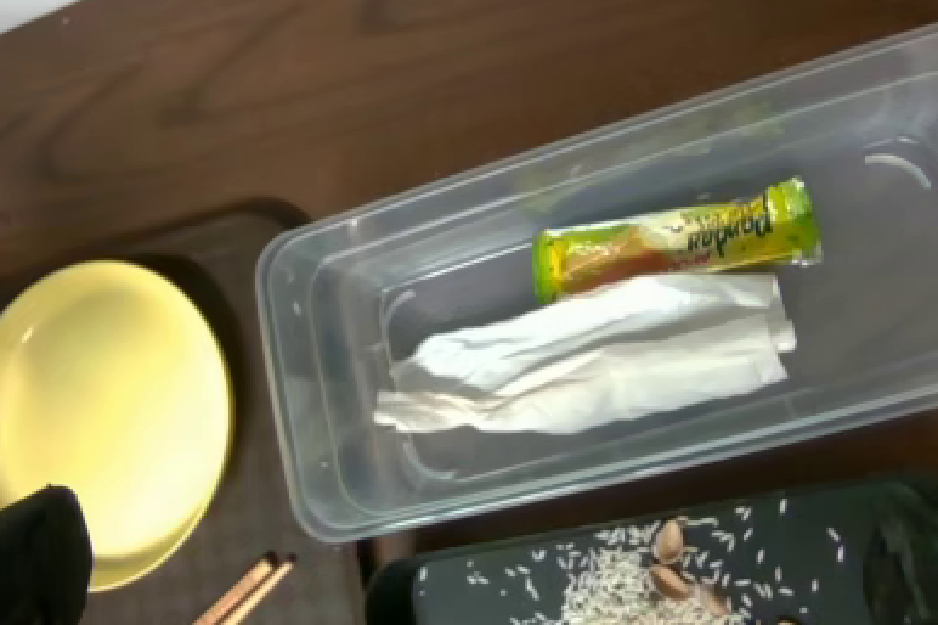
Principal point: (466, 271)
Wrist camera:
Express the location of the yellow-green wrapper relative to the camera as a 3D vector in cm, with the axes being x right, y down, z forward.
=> (13.4, -1.9, 36.4)
